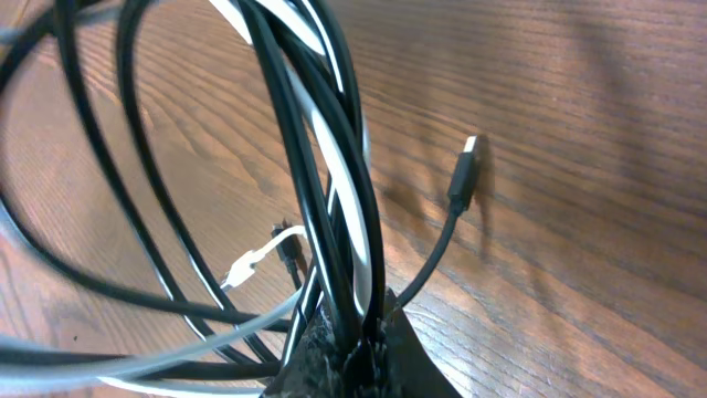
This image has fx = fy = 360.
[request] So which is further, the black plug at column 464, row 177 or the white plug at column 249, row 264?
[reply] the white plug
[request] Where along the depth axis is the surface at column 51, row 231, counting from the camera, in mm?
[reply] about 399 mm
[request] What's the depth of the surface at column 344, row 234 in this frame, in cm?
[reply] about 8.4 cm
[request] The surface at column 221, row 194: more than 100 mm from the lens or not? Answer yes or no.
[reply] yes
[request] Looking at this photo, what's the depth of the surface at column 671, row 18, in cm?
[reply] about 16.6 cm
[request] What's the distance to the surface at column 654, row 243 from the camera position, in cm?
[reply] about 15.1 cm
